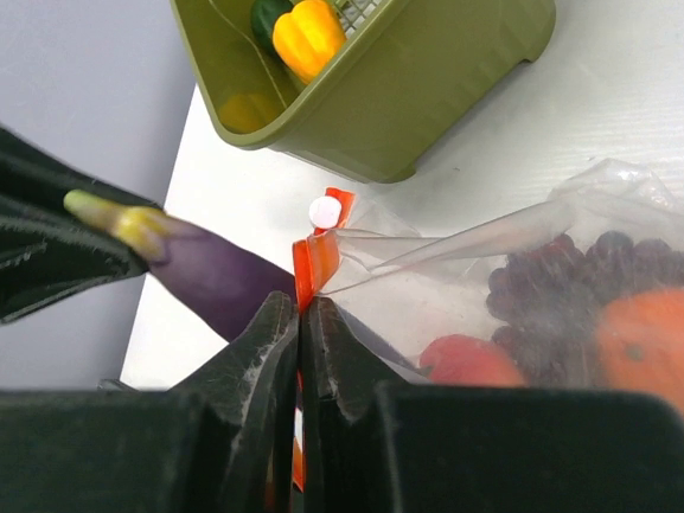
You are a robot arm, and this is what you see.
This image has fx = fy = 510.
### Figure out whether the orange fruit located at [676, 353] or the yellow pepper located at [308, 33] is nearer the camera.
the orange fruit

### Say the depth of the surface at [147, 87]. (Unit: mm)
798 mm

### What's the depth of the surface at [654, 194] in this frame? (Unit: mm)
344 mm

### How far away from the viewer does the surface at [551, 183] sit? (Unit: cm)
39.2 cm

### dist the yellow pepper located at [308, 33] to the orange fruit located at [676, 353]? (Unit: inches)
15.9 in

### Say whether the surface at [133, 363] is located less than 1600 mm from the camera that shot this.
yes

